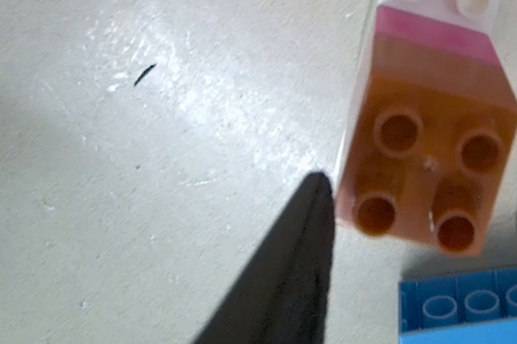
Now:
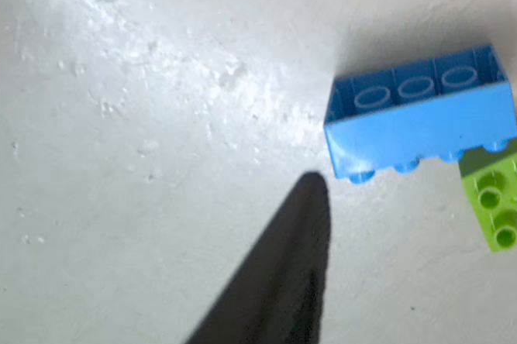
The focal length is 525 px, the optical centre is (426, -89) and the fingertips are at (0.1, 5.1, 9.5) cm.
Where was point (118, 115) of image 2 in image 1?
[185, 288]
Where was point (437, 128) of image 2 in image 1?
out of view
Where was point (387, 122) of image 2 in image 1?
[457, 339]
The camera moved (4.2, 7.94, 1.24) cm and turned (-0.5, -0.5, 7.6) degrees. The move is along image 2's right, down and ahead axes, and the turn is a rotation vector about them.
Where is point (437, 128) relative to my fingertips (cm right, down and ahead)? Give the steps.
Same point in image 1: out of view, so can't triangulate
Depth by eye ≈ 17.9 cm
Right of the camera ≈ 0.4 cm
Down from the camera ≈ 6.9 cm
Offset = (right, down, depth) - fingertips = (0.4, 6.9, 17.9) - (0.1, 5.1, 9.5) = (0.3, 1.8, 8.4) cm
Would closing now pinch that exact spot? no
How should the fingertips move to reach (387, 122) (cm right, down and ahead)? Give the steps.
Same point in image 1: (457, 339)
Lens distortion: small
With the camera's turn undone = (457, 339) rotated by (0.5, 0.5, -7.6) degrees = (517, 324)
Disparity in y = 324 - 122 = 202 px
Pixels from centre = 324 - (-89) = 413 px
Depth = (focal length · move down - pixels from centre · move ahead) / disparity = (525 · 7.94 - 413 · 1.24) / 202 = (4168.5 - 512.12) / 202 = 3656.38 / 202 = 18.1 cm
Right of the camera ≈ -1.3 cm
Down from the camera ≈ 6.8 cm
Offset = (right, down, depth) - fingertips = (-1.3, 6.8, 18.1) - (0.1, 5.1, 9.5) = (-1.4, 1.7, 8.6) cm
Would closing now pinch that exact spot? no
